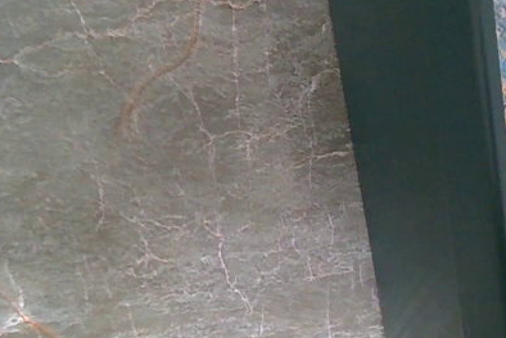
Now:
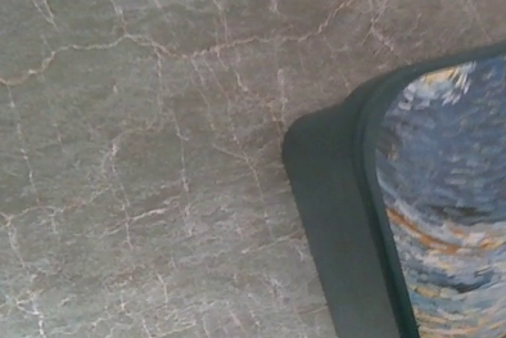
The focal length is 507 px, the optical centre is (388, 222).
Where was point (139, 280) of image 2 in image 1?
[312, 218]
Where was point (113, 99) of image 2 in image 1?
[320, 37]
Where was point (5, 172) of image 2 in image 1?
[216, 92]
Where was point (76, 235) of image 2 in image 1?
[265, 165]
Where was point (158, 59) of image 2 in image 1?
hidden
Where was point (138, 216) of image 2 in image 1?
[321, 155]
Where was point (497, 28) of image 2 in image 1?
out of view
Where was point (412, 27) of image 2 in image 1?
out of view
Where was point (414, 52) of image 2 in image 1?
out of view
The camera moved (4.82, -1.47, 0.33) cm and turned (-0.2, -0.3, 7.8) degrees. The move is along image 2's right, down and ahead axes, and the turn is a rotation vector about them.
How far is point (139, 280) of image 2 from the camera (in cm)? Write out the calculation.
In image 1: (312, 218)
Lens distortion: small
Corrected for the turn = (312, 218) rotated by (0.2, 0.3, -7.8) degrees = (315, 226)
Disparity in x = 315 − 139 = 176 px
Pixels from centre = 315 − 388 = -73 px
Depth = (focal length × move right − pixels from centre × move ahead) / disparity = (507 × 4.82 − (-73) × 0.33) / 176 = (2443.74 − (-24.09)) / 176 = 2467.83 / 176 = 14.0 cm
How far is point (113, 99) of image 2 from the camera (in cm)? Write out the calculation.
In image 1: (320, 37)
Lens distortion: small
Corrected for the turn = (320, 37) rotated by (0.2, 0.3, -7.8) degrees = (298, 46)
Disparity in x = 298 − 113 = 185 px
Pixels from centre = 298 − 388 = -90 px
Depth = (focal length × move right − pixels from centre × move ahead) / disparity = (507 × 4.82 − (-90) × 0.33) / 185 = (2443.74 − (-29.7)) / 185 = 2473.44 / 185 = 13.4 cm
